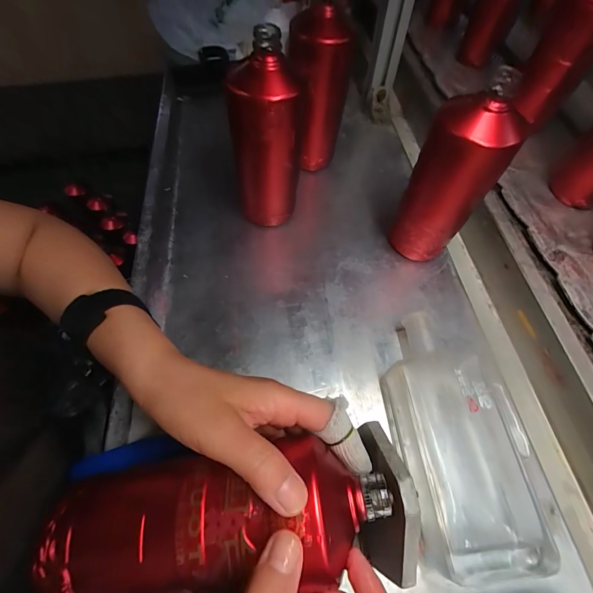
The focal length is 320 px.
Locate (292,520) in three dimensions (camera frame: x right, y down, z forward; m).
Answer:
(-0.002, 0.119, 0.172)

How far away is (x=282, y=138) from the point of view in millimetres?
342

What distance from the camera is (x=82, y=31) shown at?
0.944 m

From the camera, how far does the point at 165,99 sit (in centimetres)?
61.0

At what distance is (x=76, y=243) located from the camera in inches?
11.61

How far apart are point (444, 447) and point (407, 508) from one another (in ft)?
0.471

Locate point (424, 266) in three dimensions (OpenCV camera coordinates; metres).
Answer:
(0.173, -0.040, 0.439)

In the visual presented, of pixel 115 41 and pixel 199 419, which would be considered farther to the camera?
pixel 115 41

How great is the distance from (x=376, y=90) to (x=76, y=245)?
59.1cm

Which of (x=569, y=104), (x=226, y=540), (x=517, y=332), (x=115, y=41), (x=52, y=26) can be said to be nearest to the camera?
(x=226, y=540)

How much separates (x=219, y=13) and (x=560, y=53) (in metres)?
0.623

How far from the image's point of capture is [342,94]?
0.489m

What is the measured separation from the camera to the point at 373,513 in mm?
199

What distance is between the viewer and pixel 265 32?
0.956 feet

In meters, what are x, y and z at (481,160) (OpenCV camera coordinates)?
(0.172, -0.127, 0.302)

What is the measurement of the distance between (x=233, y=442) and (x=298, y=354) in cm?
20.6

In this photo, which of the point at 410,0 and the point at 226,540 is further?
the point at 410,0

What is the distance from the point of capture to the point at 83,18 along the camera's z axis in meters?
0.893

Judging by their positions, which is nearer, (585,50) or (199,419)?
(199,419)

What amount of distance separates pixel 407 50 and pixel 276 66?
0.454 metres

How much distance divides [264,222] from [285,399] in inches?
11.38

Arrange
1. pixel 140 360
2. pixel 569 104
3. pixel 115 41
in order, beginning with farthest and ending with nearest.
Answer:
pixel 115 41 → pixel 569 104 → pixel 140 360

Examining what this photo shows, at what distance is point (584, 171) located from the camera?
0.451 metres
